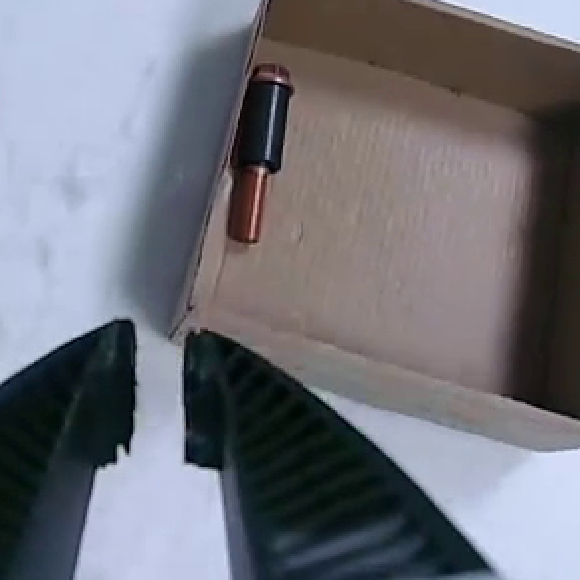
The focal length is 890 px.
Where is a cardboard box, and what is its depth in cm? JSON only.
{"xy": [394, 371], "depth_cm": 29.4}
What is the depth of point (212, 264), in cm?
33.9
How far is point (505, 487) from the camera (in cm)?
33.8
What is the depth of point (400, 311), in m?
0.351
